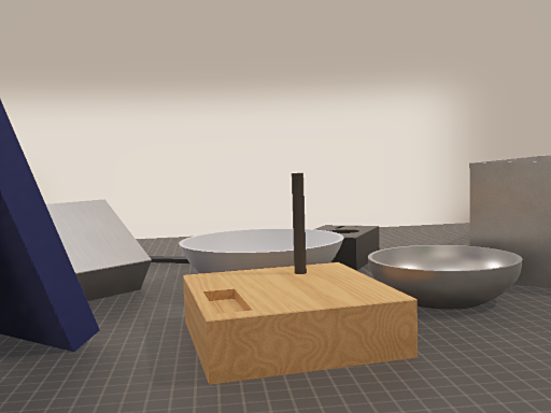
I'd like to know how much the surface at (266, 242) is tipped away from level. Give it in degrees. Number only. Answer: 59
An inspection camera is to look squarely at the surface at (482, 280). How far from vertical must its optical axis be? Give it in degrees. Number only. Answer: 77
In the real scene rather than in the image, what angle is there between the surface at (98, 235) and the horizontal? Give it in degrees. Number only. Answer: 35
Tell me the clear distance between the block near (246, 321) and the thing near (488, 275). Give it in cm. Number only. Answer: 2.1
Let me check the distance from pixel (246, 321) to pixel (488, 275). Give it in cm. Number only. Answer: 16.9
